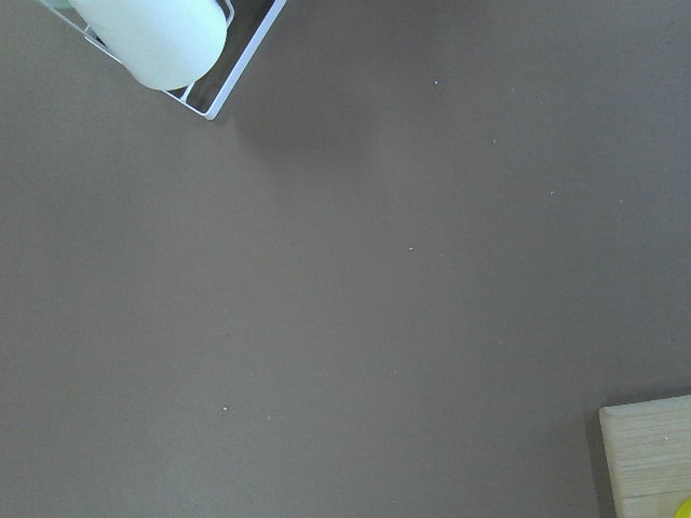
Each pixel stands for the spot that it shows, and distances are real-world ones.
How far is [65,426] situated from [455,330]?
348 mm

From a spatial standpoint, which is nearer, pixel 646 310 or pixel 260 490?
pixel 646 310

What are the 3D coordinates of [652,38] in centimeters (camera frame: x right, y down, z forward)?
(23.4, -17.1, 38.1)

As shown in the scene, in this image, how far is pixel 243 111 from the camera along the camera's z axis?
0.420 m

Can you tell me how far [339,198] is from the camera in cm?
41.0

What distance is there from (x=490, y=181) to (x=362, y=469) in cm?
25.4

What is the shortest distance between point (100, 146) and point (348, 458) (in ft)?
1.110

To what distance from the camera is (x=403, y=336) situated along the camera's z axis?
40.4cm

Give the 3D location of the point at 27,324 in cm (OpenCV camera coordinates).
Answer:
(-28.2, 5.5, 44.4)

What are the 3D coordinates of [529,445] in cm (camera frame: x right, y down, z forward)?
(14.3, 14.3, 39.2)

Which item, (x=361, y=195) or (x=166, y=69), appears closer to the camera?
(x=166, y=69)

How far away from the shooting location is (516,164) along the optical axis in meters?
0.393

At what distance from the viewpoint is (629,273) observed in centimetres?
38.3

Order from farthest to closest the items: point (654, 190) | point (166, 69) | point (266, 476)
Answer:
1. point (266, 476)
2. point (654, 190)
3. point (166, 69)

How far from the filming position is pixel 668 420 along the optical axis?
36.4 cm

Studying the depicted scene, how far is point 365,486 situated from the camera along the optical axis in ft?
1.339

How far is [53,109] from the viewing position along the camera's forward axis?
1.445ft

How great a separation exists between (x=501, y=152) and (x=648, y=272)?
144 millimetres

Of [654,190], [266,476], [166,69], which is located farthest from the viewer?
[266,476]

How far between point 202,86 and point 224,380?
0.809 ft

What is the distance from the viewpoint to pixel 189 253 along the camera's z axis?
1.397 feet

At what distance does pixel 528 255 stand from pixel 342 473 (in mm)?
230
